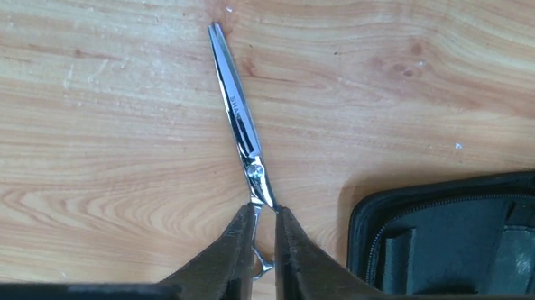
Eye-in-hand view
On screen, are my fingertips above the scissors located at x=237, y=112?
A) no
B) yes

A

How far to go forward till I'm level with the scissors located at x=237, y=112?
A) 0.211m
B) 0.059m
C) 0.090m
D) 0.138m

B

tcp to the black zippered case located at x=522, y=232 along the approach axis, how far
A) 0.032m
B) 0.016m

A

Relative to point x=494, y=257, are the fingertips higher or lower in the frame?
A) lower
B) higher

B

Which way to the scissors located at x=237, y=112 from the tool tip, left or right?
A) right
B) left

B

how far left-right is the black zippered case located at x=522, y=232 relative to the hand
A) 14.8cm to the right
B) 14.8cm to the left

A

